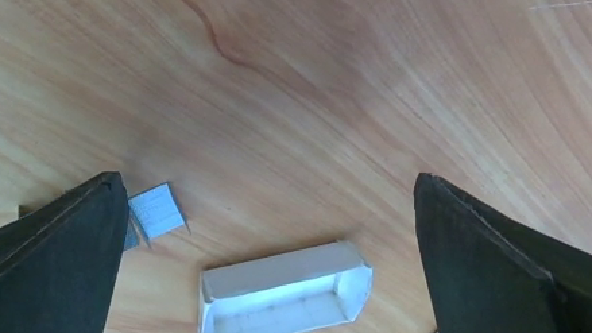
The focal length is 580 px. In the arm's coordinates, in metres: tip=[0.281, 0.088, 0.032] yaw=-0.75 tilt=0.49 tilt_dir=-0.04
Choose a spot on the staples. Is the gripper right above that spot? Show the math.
Staples: pixel (157, 210)
Spot straight below the gripper: (227, 145)
Offset right in the image ≈ -0.023 m
Offset up in the image ≈ -0.016 m
Image right, in the arm's axes = (cos(yaw), sin(yaw)) = (cos(-0.75), sin(-0.75)) = (0.732, -0.682)
Image up, in the arm's axes = (-sin(yaw), cos(yaw)) = (0.682, 0.732)
Move = offset right × image right + offset up × image up = -0.023 × (0.732, -0.682) + (-0.016) × (0.682, 0.732) = (-0.028, 0.004) m
Target = tip + move = (0.281, 0.088) + (-0.028, 0.004) = (0.253, 0.092) m
Length of the move = √((-0.028)² + 0.004²) = 0.028 m
Lined up (within 0.02 m)? 0.028 ≥ 0.02, so no
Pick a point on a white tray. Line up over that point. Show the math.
White tray: pixel (285, 297)
Spot straight below the gripper: (227, 145)
Offset right in the image ≈ 0.014 m
Offset up in the image ≈ -0.063 m
Image right, in the arm's axes = (cos(yaw), sin(yaw)) = (cos(-0.75), sin(-0.75)) = (0.732, -0.682)
Image up, in the arm's axes = (-sin(yaw), cos(yaw)) = (0.682, 0.732)
Move = offset right × image right + offset up × image up = 0.014 × (0.732, -0.682) + (-0.063) × (0.682, 0.732) = (-0.033, -0.056) m
Target = tip + move = (0.281, 0.088) + (-0.033, -0.056) = (0.248, 0.032) m
Length of the move = √((-0.033)² + (-0.056)²) = 0.065 m
Lined up already (within 0.02 m)? 0.065 ≥ 0.02, so no
